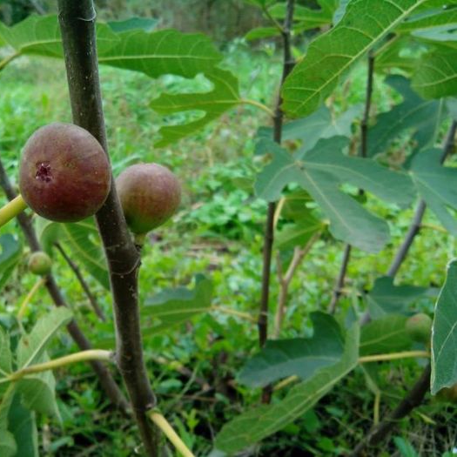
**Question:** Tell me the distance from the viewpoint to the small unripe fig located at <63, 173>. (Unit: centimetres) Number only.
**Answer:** 39.5

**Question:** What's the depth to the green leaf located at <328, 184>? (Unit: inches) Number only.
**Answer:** 25.7

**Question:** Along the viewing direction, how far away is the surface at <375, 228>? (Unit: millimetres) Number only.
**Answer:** 607

